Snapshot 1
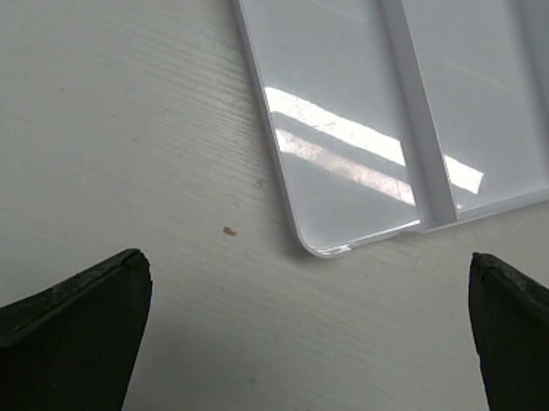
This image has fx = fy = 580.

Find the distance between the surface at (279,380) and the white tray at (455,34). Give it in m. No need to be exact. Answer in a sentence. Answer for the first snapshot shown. As the crow flies, the surface at (279,380) to the white tray at (455,34) is 0.21 metres.
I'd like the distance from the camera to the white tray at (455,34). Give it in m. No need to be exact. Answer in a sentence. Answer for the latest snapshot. The z-distance from the camera to the white tray at (455,34) is 0.31 metres.
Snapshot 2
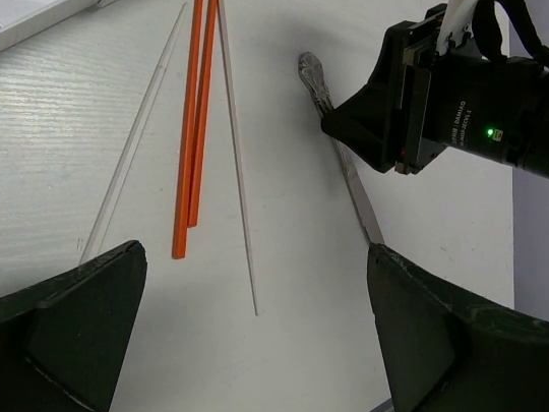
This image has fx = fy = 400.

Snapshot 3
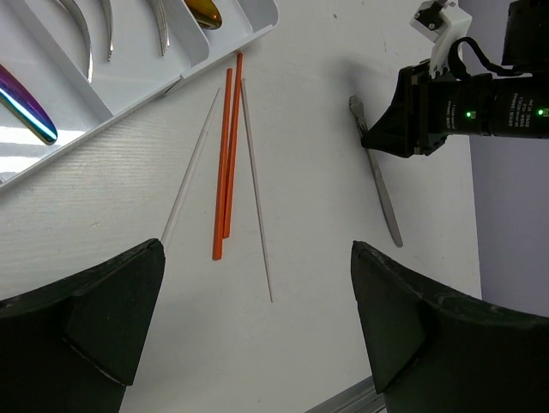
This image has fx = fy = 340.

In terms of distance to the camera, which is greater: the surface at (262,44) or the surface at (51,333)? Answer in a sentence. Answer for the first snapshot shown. In terms of distance to the camera, between the surface at (262,44) and the surface at (51,333) the larger belongs to the surface at (262,44).
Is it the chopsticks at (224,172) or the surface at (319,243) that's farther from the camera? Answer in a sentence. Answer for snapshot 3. Ranking the chopsticks at (224,172) and the surface at (319,243) by depth, the farther comes out as the surface at (319,243).
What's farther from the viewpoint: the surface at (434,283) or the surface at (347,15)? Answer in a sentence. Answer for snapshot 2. Between the surface at (434,283) and the surface at (347,15), the greater distance from the camera belongs to the surface at (347,15).
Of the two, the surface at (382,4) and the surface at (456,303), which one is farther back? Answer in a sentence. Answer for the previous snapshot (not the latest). Comparing how far the surface at (382,4) and the surface at (456,303) are from the camera, the farther is the surface at (382,4).
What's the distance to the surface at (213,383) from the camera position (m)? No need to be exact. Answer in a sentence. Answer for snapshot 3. Along the camera's viewing axis, the surface at (213,383) is 0.31 metres out.
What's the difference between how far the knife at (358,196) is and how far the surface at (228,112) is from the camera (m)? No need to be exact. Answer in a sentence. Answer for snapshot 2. Along the optical axis, the knife at (358,196) is offset behind the surface at (228,112) by 0.09 metres.
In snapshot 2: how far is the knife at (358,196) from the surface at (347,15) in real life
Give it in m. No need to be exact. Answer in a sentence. As the crow flies, the surface at (347,15) to the knife at (358,196) is 0.17 metres.
